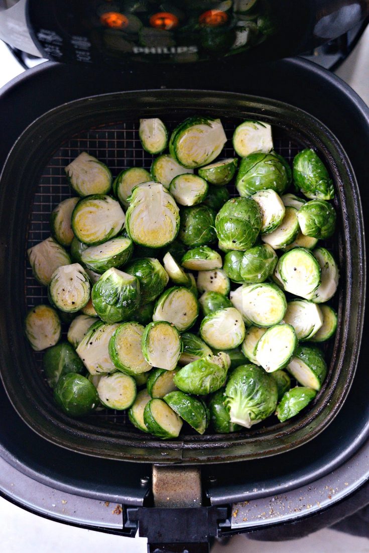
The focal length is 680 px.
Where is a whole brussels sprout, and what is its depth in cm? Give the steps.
Pixel: (238, 223)
Edges: (232, 249), (244, 198)
Size in pixels = √((244 - 232)² + (249 - 198)²) = 52 px
Real size ≈ 3.3 cm
Depth = focal length · real size / size in pixels = 680 · 3.3 / 52 = 43.2 cm
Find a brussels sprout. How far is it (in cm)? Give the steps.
Pixel: (152, 215)
Edges: (148, 182), (155, 247)
Size in pixels = √((155 - 148)² + (247 - 182)²) = 65 px
Real size ≈ 4.1 cm
Depth = focal length · real size / size in pixels = 680 · 4.1 / 65 = 42.9 cm
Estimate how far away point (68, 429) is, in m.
0.416
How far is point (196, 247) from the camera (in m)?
0.441
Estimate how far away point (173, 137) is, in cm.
43.4
